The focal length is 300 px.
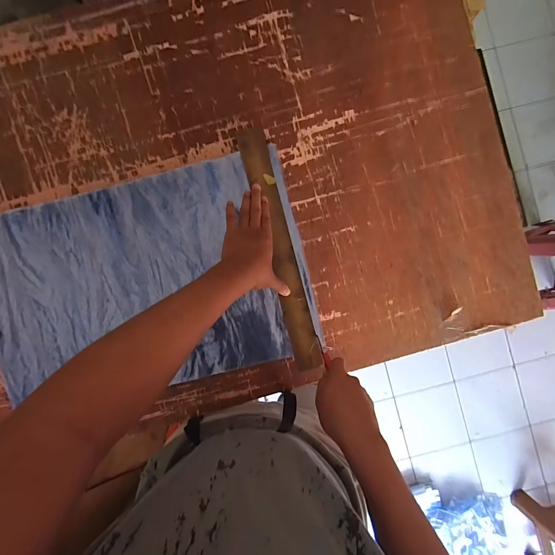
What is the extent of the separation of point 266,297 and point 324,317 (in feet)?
0.394

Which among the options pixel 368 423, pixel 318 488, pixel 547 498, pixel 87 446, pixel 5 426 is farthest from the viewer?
pixel 547 498

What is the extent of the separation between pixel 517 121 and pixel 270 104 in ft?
5.344

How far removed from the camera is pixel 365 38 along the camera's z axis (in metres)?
0.554

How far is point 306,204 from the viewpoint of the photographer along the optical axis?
0.565m

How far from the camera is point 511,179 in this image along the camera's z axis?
0.568 metres

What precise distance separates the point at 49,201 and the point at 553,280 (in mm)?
2024

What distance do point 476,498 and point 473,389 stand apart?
516 mm

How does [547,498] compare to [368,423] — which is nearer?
[368,423]

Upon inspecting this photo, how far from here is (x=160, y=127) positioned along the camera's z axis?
55.5 cm

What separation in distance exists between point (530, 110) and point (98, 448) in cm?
209.2

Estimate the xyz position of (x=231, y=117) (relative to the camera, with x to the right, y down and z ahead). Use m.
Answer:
(-0.085, -0.296, 0.560)

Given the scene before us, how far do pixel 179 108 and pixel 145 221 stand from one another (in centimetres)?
21.8

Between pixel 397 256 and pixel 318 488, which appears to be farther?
pixel 397 256

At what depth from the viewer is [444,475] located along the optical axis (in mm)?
1477

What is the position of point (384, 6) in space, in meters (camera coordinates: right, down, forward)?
(0.196, -0.495, 0.553)

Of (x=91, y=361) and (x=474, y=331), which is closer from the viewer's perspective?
(x=91, y=361)

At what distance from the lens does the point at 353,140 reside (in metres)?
0.565

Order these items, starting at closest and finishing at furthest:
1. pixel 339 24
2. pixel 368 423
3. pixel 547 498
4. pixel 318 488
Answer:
pixel 318 488, pixel 368 423, pixel 339 24, pixel 547 498

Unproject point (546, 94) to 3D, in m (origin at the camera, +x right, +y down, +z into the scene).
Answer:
(1.293, -0.880, 1.454)

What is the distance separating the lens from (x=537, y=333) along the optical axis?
58.71 inches

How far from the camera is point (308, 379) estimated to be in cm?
57.8

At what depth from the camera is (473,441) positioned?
4.895 feet
